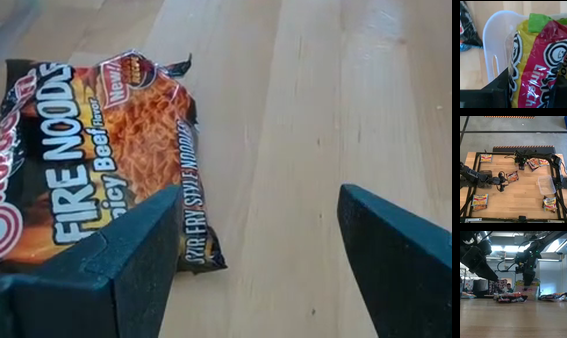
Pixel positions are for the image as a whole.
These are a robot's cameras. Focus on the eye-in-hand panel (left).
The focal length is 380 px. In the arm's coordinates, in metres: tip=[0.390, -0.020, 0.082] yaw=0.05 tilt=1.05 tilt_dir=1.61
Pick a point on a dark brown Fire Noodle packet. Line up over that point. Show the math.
Dark brown Fire Noodle packet: pixel (82, 187)
Spot straight below the gripper: (240, 291)
Error right in the picture: about -0.072 m
Error up in the picture: about 0.033 m
Picture right, in the arm's axes = (cos(yaw), sin(yaw)) = (cos(0.05), sin(0.05)) = (0.999, 0.050)
Picture up, in the arm's axes = (-sin(yaw), cos(yaw)) = (-0.050, 0.999)
Move = error right * picture right + error up * picture up = -0.072 * (0.999, 0.050) + 0.033 * (-0.050, 0.999) = (-0.074, 0.029) m
New position = tip + move = (0.390, -0.020) + (-0.074, 0.029) = (0.316, 0.009) m
Length of the move = sqrt((-0.074)^2 + 0.029^2) = 0.079 m
Lined up before the move (within 0.02 m)? 0.079 >= 0.02, so no
